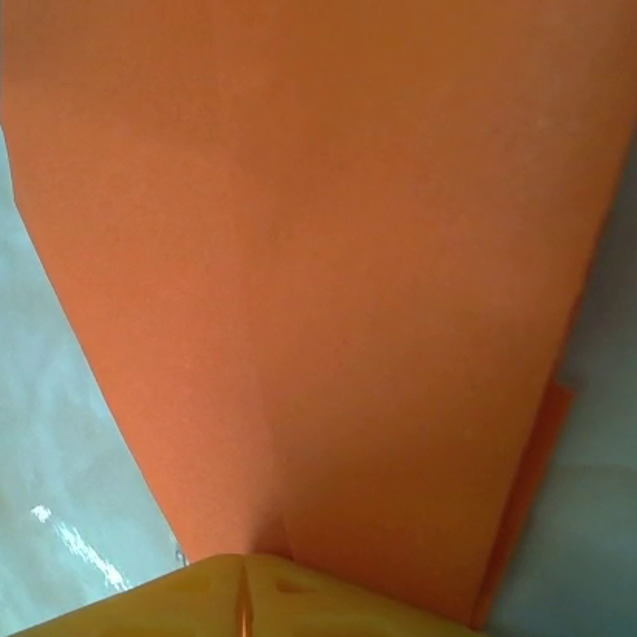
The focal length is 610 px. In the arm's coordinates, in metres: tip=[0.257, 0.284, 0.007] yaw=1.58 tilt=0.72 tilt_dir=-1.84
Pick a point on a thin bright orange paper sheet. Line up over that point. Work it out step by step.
Thin bright orange paper sheet: at (314, 198)
Going straight down, the gripper lands at: (251, 580)
Gap right in the picture ≈ 0.013 m
Gap up in the picture ≈ 0.058 m
Picture right, in the arm's axes = (cos(yaw), sin(yaw)) = (cos(1.58), sin(1.58)) = (-0.009, 1.000)
Picture up, in the arm's axes = (-sin(yaw), cos(yaw)) = (-1.000, -0.009)
Move = gap right × picture right + gap up × picture up = 0.013 × (-0.009, 1.000) + 0.058 × (-1.000, -0.009) = (-0.058, 0.012) m
New position = tip + move = (0.257, 0.284) + (-0.058, 0.012) = (0.199, 0.296) m
Distance to move = √((-0.058)² + 0.012²) = 0.059 m
Lined up before moving (within 0.02 m)? 0.059 ≥ 0.02, so no
